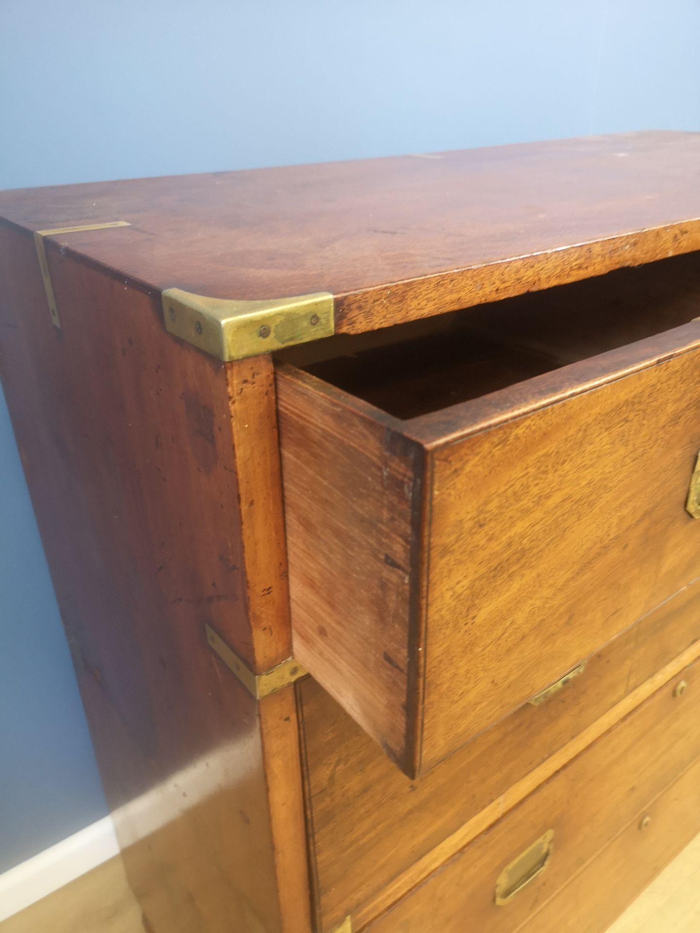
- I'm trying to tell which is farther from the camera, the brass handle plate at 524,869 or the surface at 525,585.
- the brass handle plate at 524,869
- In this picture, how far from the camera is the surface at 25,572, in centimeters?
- roughly 96.6 cm
